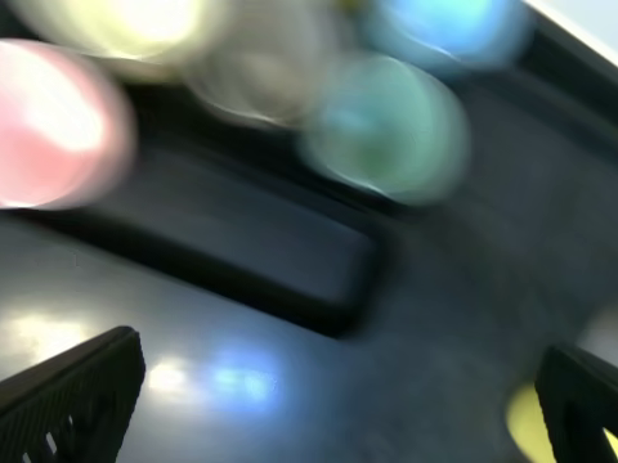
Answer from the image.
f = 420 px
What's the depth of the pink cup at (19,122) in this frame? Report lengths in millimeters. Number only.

199

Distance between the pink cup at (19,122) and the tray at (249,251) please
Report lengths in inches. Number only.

6.2

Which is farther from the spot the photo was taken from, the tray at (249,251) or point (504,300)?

point (504,300)

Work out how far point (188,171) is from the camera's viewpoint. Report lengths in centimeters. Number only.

29.3

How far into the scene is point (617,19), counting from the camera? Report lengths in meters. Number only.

0.304

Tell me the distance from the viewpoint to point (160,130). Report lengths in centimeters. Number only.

28.5

